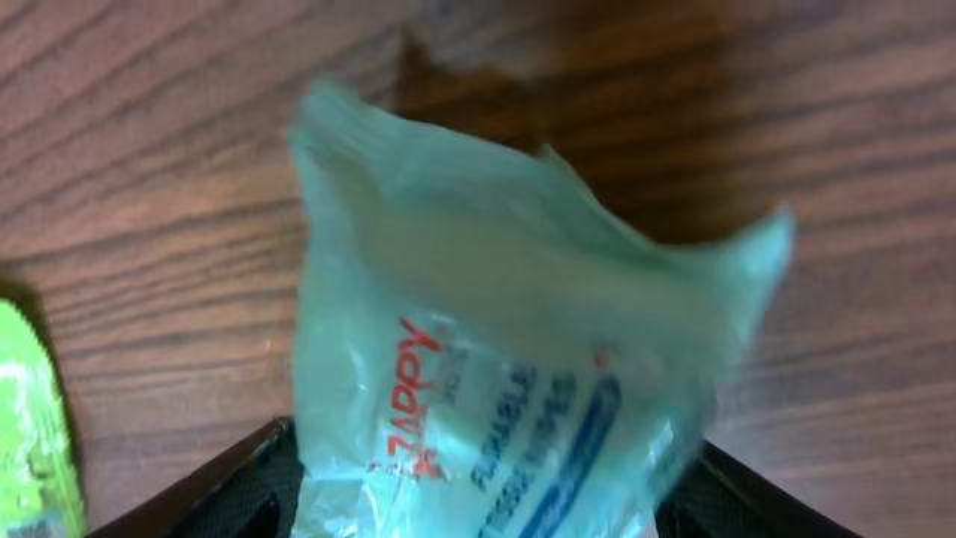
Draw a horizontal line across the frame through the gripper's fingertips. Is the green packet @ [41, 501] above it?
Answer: no
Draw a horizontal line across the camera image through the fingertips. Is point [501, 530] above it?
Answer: no
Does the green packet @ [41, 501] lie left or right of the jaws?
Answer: left
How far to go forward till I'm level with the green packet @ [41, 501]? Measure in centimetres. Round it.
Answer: 5
